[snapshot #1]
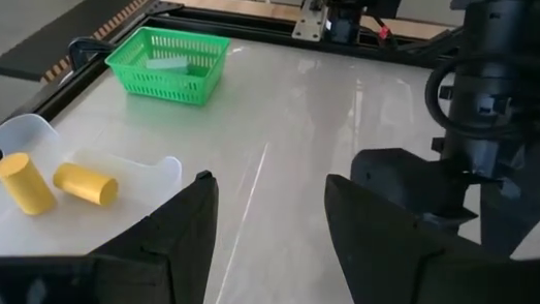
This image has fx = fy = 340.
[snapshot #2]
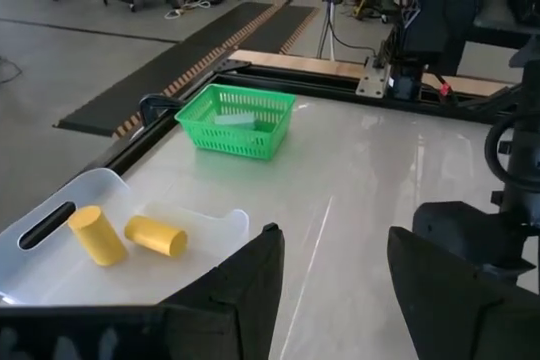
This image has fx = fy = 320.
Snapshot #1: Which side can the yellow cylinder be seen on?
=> left
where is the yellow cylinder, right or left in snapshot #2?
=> left
